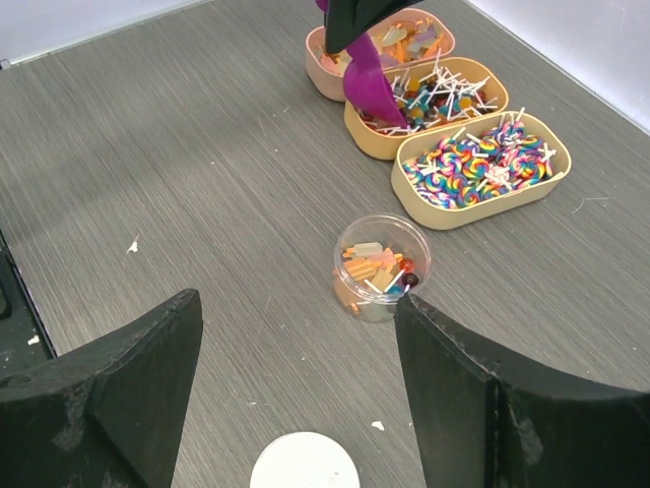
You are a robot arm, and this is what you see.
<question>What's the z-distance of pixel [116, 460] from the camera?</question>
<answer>80 millimeters</answer>
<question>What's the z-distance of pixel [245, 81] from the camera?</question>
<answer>554 millimeters</answer>
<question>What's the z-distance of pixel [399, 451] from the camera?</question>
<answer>353 millimeters</answer>
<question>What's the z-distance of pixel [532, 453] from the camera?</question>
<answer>62 millimeters</answer>
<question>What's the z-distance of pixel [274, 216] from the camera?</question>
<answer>456 millimeters</answer>
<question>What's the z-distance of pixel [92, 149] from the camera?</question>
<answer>476 millimeters</answer>
